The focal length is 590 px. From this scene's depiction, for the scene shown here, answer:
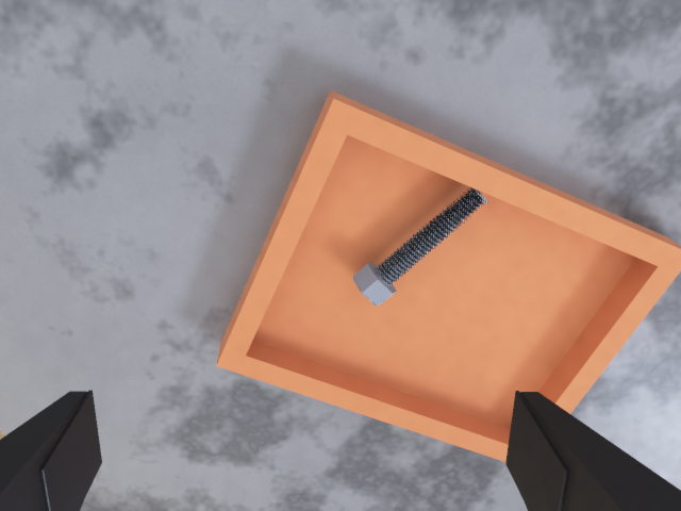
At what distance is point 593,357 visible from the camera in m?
0.21

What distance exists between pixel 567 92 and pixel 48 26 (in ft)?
0.50

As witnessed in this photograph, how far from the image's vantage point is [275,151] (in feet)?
0.60

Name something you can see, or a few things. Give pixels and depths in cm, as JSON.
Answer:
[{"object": "tray", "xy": [451, 305], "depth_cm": 20.7}, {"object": "bolt", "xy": [414, 249], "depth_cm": 18.7}]

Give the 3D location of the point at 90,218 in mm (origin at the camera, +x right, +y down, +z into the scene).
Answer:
(-81, -12, 186)

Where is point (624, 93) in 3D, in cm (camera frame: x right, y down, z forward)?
(8.5, -4.9, 18.4)

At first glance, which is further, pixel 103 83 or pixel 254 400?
pixel 254 400

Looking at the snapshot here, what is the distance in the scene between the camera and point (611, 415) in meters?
0.24

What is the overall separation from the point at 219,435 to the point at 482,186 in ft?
0.45

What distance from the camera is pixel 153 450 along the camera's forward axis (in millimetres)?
228

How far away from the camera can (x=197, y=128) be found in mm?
177

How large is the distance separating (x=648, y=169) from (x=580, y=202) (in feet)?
0.09

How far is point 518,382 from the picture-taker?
0.733 feet

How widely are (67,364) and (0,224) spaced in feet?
0.19

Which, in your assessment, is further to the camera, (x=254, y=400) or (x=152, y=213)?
(x=254, y=400)

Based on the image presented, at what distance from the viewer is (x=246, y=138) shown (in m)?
0.18

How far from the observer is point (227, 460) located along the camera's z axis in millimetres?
233
